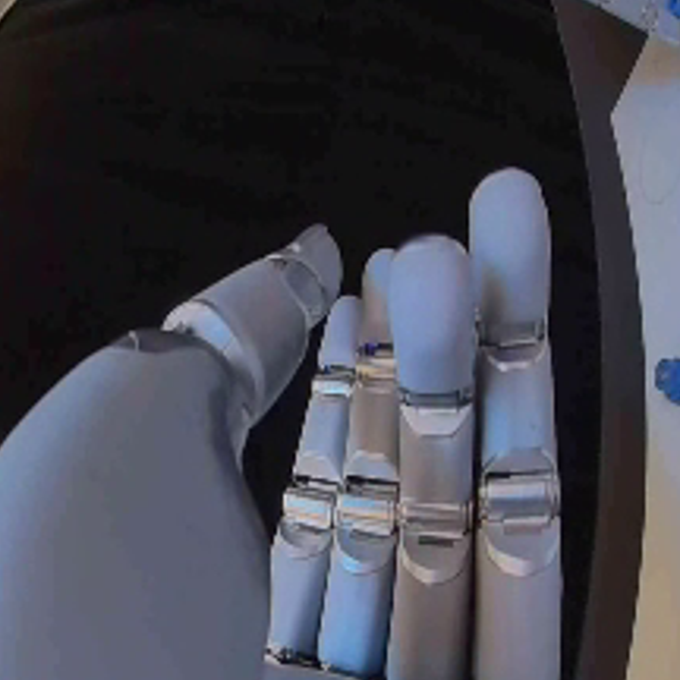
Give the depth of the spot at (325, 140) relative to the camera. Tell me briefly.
83.1cm, roughly.
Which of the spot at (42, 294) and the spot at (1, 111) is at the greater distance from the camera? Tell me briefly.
It would be the spot at (1, 111).
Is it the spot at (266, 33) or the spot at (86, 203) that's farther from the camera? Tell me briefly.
My answer is the spot at (266, 33).
